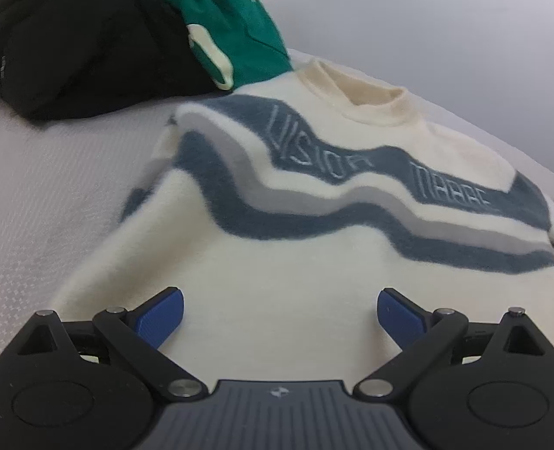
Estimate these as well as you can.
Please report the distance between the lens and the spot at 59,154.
261 mm
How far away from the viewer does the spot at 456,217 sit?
282 mm
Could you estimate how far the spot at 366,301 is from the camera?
183 mm
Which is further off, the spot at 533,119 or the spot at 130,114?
the spot at 533,119
